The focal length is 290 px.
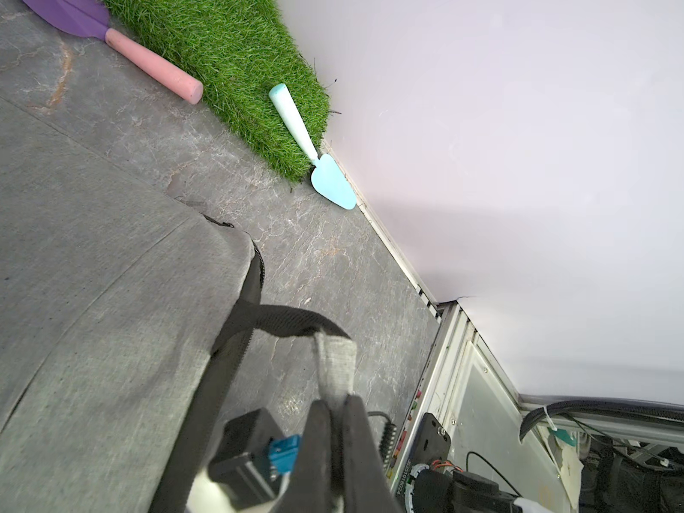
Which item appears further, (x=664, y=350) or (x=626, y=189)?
(x=664, y=350)

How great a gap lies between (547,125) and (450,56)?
147 mm

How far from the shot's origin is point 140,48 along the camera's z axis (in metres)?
0.302

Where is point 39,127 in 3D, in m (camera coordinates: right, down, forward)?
(-0.274, -0.109, 0.246)

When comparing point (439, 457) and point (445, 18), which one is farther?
point (439, 457)

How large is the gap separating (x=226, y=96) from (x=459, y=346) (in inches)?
22.40

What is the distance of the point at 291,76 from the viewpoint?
0.406 meters

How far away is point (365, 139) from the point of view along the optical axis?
0.497 m

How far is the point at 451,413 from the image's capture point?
0.521m

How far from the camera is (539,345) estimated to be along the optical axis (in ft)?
1.934

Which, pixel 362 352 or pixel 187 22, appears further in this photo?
pixel 362 352

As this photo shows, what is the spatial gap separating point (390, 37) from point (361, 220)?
0.248 m

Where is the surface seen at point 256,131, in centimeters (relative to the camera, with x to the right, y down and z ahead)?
(-11.0, -15.1, 36.4)

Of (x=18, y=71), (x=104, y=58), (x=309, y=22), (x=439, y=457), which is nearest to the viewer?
(x=18, y=71)

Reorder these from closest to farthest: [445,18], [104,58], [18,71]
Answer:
1. [18,71]
2. [104,58]
3. [445,18]

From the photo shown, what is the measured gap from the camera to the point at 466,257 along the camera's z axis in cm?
55.0

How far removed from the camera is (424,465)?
420mm

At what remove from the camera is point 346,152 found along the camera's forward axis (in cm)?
52.9

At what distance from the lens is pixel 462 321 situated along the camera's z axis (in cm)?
61.8

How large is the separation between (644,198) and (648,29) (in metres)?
0.179

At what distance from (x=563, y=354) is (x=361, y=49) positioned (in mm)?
624

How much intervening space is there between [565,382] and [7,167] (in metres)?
0.876

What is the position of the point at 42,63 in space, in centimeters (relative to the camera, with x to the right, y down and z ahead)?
(-29.1, -17.6, 26.4)
